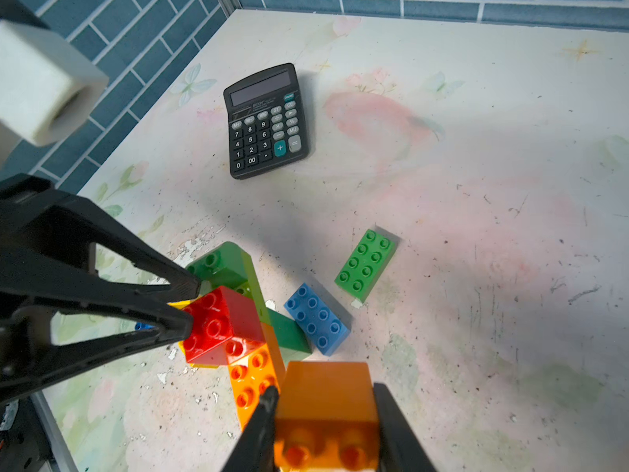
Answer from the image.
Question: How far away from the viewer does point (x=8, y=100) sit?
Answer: roughly 9.0 cm

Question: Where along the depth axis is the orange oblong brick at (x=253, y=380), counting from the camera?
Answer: roughly 15.5 cm

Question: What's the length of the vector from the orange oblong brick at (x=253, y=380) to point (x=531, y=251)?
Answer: roughly 26.3 cm

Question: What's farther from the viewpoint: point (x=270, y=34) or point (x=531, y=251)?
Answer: point (x=270, y=34)

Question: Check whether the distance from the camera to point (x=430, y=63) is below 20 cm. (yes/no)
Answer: no

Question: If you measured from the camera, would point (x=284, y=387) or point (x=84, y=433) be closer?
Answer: point (x=284, y=387)

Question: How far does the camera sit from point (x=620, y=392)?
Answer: roughly 18.7 cm

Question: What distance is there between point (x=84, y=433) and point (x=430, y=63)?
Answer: roughly 62.7 cm

